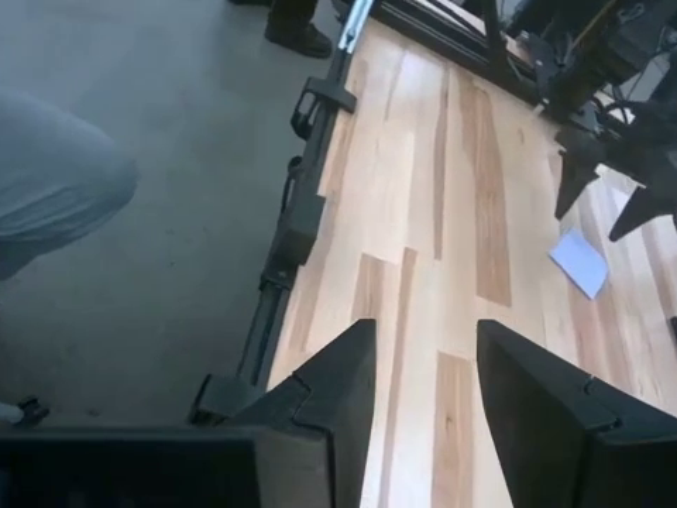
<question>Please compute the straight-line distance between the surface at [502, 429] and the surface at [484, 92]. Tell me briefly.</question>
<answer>Straight line: 682 mm.</answer>
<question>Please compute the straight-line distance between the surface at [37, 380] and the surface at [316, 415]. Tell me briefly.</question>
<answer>Straight line: 1206 mm.</answer>
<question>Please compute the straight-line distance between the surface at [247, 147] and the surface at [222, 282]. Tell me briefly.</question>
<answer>Straight line: 525 mm.</answer>
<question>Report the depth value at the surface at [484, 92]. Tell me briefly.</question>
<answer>Close to 677 mm.</answer>
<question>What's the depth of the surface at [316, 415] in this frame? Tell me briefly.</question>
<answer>62 mm, roughly.</answer>
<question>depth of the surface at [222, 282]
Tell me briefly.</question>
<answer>1307 mm, roughly.</answer>
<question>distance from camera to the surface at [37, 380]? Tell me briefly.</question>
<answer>Approximately 1050 mm.</answer>
